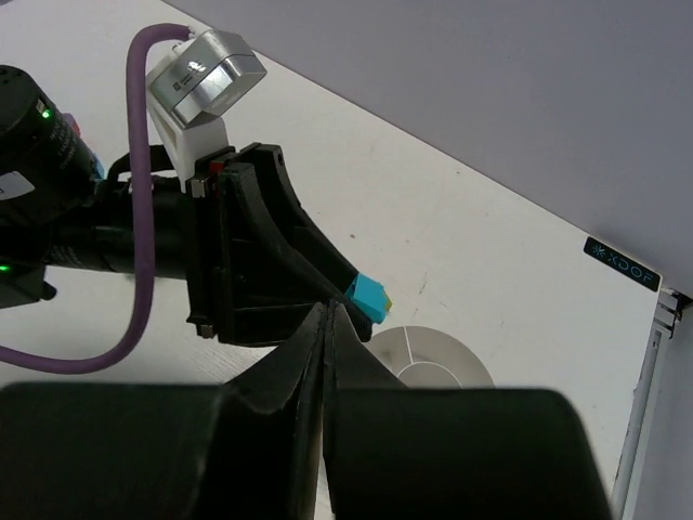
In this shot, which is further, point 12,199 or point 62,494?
point 12,199

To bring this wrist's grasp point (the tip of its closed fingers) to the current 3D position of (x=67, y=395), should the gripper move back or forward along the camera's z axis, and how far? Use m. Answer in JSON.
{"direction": "back", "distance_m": 0.116}

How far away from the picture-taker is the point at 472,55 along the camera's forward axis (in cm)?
52.6

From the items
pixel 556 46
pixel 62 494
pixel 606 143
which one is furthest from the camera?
pixel 606 143

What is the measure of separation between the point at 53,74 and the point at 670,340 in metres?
0.96

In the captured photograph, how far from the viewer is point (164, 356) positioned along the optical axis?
0.45 metres

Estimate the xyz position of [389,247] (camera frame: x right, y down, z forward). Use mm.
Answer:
(55, -25, 554)

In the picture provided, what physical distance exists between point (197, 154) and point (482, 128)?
481 millimetres

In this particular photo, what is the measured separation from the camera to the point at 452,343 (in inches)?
15.91

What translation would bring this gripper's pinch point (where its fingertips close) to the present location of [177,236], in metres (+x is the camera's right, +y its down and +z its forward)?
(-0.085, -0.033, 0.078)

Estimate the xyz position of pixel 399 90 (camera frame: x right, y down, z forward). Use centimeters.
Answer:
(7.7, -25.9, 62.1)

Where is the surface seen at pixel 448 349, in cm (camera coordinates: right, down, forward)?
(9.9, 8.0, 41.1)

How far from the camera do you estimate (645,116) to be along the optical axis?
0.47 metres

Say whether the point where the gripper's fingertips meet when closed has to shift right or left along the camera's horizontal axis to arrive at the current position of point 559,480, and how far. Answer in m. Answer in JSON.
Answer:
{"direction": "right", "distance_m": 0.021}

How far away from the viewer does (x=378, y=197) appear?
59.4 centimetres

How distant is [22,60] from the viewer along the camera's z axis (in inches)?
25.05

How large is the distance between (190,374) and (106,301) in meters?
0.13

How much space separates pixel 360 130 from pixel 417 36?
6.19 inches

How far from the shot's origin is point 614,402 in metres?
0.49

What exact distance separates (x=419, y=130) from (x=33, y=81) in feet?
1.77

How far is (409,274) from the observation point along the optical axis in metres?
0.54

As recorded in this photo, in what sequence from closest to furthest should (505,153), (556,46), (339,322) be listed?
(339,322) → (556,46) → (505,153)

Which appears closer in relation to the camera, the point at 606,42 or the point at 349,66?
the point at 606,42

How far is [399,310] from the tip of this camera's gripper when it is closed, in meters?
0.37

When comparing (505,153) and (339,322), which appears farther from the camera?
(505,153)

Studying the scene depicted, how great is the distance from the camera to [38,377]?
16.58 inches

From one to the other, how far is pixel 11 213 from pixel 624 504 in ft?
1.92
